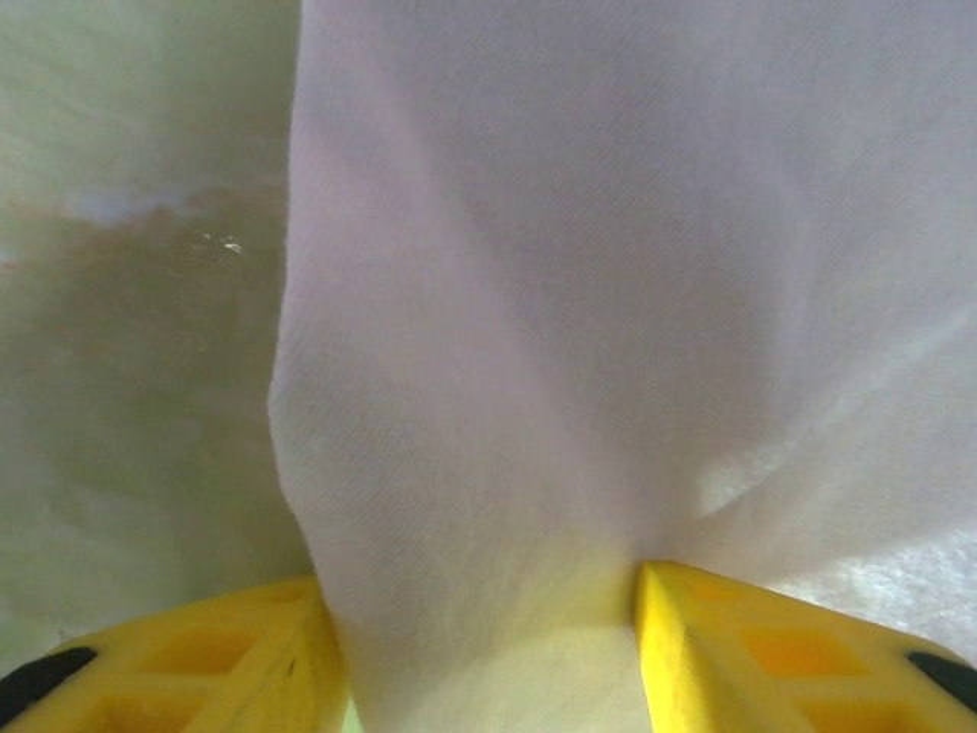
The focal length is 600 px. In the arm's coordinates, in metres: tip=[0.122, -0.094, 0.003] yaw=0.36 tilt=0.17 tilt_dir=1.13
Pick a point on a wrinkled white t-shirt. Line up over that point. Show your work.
Wrinkled white t-shirt: at (632, 283)
Spot straight below the gripper: (495, 553)
Gap right in the picture ≈ 0.015 m
Gap up in the picture ≈ 0.046 m
Picture right, in the arm's axes = (cos(yaw), sin(yaw)) = (cos(0.36), sin(0.36)) = (0.936, 0.352)
Picture up, in the arm's axes = (-sin(yaw), cos(yaw)) = (-0.352, 0.936)
Move = gap right * picture right + gap up * picture up = 0.015 * (0.936, 0.352) + 0.046 * (-0.352, 0.936) = (-0.002, 0.048) m
Target = tip + move = (0.122, -0.094) + (-0.002, 0.048) = (0.120, -0.046) m
Distance to move = sqrt((-0.002)^2 + 0.048^2) = 0.048 m
Lined up to begin with (within 0.02 m)? 0.048 >= 0.02, so no
